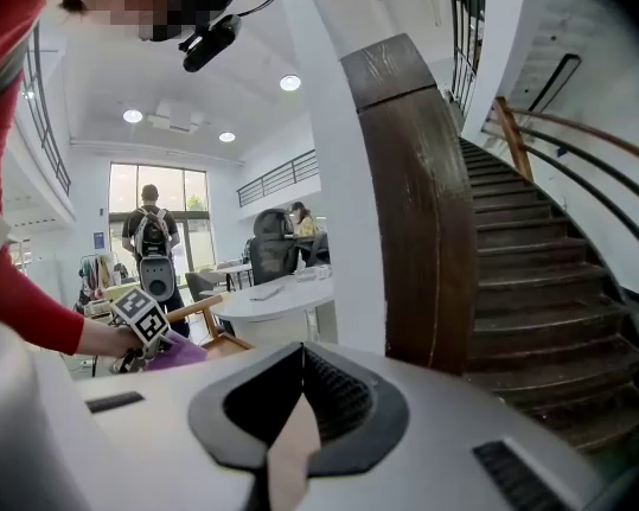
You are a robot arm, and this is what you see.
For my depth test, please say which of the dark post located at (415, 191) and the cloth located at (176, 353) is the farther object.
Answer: The cloth
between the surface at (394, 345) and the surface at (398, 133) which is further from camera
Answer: The surface at (394, 345)
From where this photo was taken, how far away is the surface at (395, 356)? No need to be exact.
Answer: 273 mm
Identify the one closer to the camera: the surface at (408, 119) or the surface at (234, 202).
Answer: The surface at (408, 119)
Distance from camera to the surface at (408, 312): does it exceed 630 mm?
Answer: No
